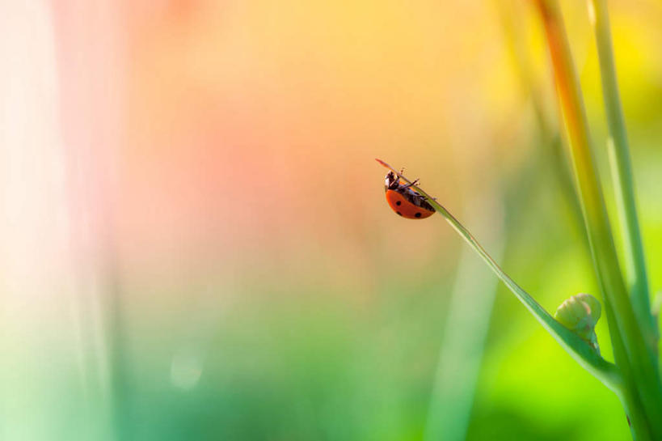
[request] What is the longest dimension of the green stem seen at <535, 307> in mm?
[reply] 40 millimetres
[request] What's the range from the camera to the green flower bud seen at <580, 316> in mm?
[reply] 98 millimetres
